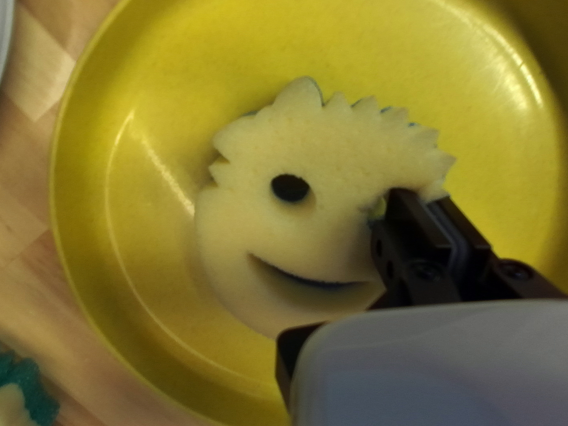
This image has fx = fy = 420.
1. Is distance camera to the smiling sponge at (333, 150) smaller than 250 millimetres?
Yes.
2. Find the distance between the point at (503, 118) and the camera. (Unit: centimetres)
19.9 centimetres.
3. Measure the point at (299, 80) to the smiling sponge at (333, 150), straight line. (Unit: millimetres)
26 millimetres.
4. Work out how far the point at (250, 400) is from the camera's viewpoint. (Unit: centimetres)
22.3 centimetres.
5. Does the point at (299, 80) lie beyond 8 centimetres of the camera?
Yes.
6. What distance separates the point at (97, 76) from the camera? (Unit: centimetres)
16.7 centimetres.
